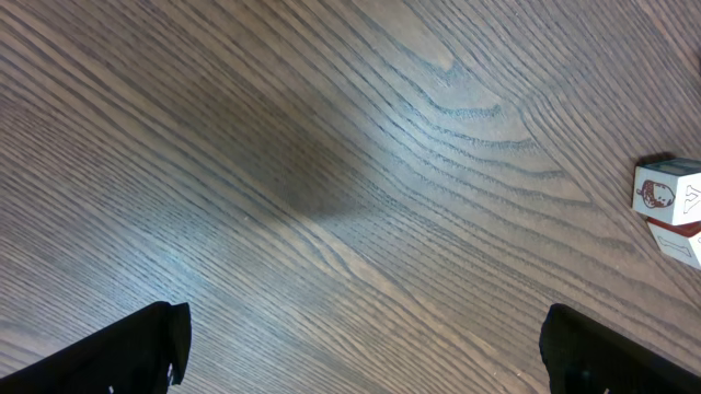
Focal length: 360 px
sensor-to-point 209,155 distance (mm): 199
sensor-to-point 636,104 distance (mm): 218
sensor-to-point 570,69 distance (mm): 207
